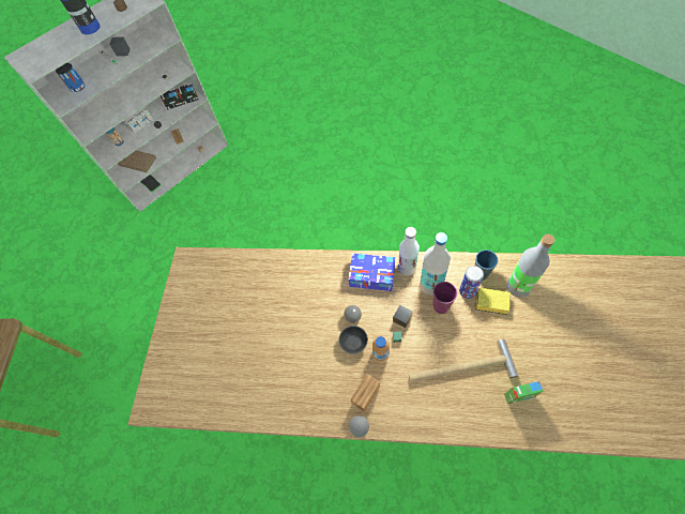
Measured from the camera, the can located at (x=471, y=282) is 1.33 m away.
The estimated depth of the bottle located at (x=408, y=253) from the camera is 1.37 m.
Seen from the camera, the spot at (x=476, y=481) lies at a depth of 1.89 m.
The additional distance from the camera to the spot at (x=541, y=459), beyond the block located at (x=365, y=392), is 0.64 m.
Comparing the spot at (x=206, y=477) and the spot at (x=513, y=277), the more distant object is the spot at (x=206, y=477).
